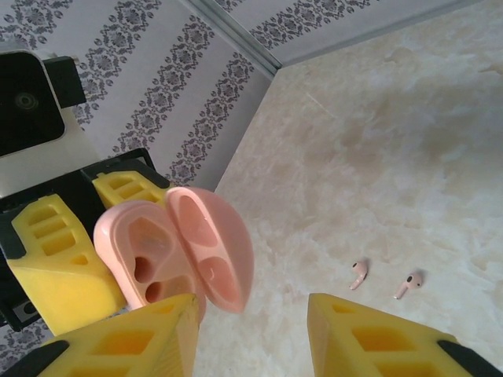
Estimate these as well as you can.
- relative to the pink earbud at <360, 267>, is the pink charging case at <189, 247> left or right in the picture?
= left
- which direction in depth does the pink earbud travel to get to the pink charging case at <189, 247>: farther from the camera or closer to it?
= closer
